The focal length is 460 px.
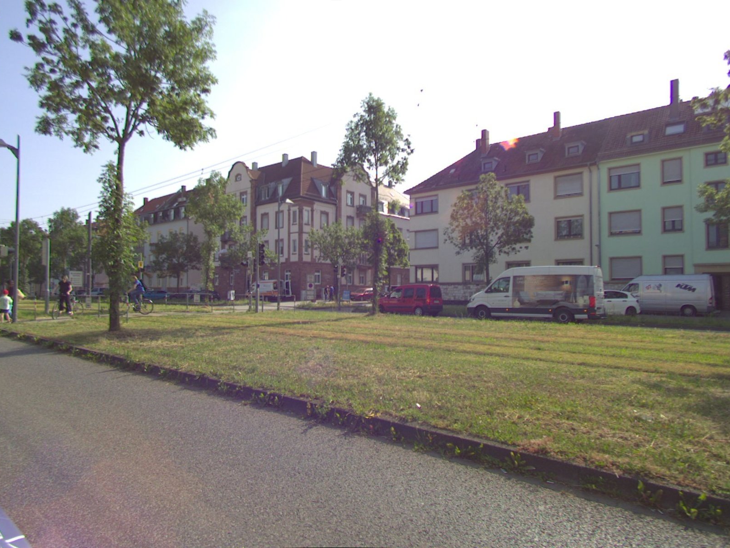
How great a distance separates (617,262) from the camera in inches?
1302

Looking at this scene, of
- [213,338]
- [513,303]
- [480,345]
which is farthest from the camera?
[513,303]

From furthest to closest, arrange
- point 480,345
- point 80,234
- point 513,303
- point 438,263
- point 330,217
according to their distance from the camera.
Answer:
point 330,217 → point 80,234 → point 438,263 → point 513,303 → point 480,345

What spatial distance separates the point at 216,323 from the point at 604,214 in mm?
28641

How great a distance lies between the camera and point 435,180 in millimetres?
43404

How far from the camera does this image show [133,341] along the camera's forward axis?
1047cm

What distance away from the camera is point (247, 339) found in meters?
11.1

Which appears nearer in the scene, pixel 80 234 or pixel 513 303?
pixel 513 303

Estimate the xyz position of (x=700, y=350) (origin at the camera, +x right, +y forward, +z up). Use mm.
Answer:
(6809, 9705, -1507)

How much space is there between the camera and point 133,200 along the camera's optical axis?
36.8 feet

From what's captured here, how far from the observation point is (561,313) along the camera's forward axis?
20.0 metres

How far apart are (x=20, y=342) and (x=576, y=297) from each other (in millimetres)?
19750

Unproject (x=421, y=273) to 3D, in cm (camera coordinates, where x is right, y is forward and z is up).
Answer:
(523, 4281, 5)

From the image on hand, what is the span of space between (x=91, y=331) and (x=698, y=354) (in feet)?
49.4

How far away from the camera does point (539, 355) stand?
873cm

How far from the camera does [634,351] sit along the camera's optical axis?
30.9 feet

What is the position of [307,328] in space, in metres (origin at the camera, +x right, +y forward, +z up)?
(-1.88, 14.57, -1.70)

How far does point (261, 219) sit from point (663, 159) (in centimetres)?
4188

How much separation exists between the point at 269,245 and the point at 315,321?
39510mm

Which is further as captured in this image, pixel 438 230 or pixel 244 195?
pixel 244 195

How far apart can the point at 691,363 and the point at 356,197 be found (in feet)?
179

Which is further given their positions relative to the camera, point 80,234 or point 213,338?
point 80,234

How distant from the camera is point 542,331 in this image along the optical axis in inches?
536
